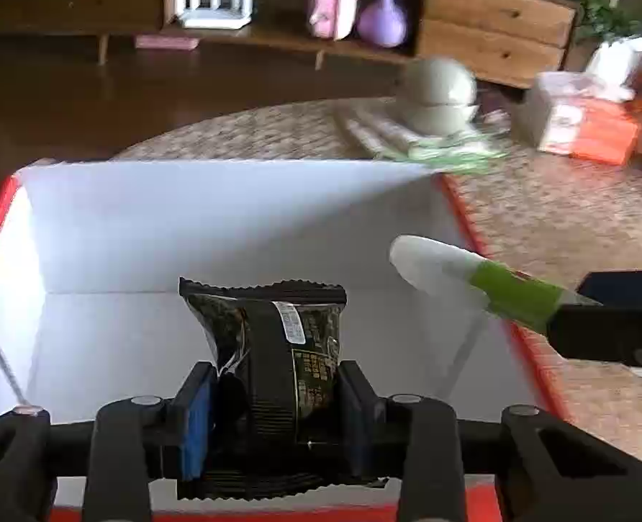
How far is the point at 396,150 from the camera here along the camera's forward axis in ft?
1.826

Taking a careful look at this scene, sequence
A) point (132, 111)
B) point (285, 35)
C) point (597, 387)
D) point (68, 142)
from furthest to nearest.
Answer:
point (285, 35), point (132, 111), point (68, 142), point (597, 387)

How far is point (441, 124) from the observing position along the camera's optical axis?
56.4 cm

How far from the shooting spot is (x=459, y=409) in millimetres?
318

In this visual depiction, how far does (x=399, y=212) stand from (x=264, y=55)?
1785 millimetres

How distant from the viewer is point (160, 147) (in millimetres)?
527

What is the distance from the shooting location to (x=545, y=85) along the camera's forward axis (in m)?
0.604

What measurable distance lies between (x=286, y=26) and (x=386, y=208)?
5.373ft

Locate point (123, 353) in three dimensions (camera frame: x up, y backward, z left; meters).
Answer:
(-0.062, -0.339, 0.130)

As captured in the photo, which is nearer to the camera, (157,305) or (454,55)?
(157,305)

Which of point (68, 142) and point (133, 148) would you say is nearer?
point (133, 148)

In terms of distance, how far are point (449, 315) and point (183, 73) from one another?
5.661 ft

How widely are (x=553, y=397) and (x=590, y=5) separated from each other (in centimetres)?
175.2

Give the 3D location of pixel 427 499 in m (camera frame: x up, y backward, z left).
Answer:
(-0.034, -0.070, -0.015)

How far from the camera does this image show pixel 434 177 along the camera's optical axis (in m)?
0.347

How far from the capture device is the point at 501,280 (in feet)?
0.624

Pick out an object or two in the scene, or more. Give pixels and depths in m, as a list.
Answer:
- dark crinkle-edged snack packet (270, 335): 0.148 m

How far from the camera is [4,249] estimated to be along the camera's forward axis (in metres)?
0.272
